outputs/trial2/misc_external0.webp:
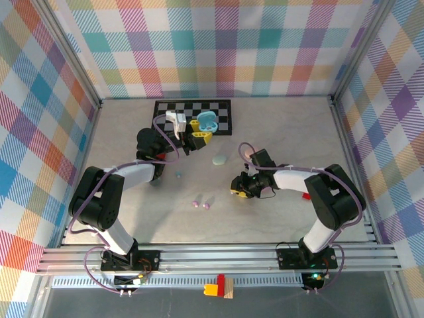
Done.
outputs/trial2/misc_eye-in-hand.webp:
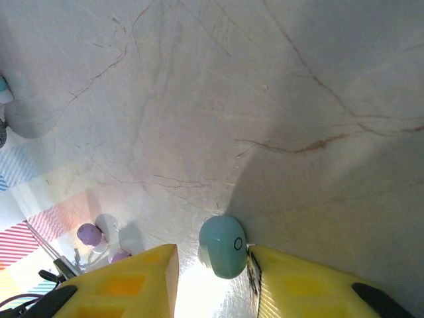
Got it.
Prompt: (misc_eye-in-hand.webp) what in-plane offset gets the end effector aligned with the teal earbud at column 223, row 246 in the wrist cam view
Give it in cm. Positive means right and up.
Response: +0.3, +1.0

